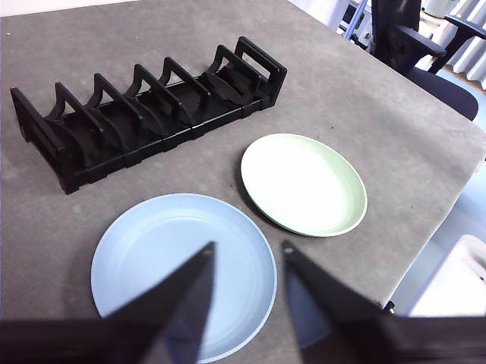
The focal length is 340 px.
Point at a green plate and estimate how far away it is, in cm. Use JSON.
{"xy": [304, 184], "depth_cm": 54.3}
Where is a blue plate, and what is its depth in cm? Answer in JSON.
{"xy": [159, 246], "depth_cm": 40.9}
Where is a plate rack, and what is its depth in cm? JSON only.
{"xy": [148, 106], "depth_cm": 52.8}
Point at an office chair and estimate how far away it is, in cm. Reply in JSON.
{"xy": [410, 42], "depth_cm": 133.3}
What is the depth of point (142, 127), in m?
0.458
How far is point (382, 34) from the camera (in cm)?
151.2
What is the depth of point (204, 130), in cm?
55.7
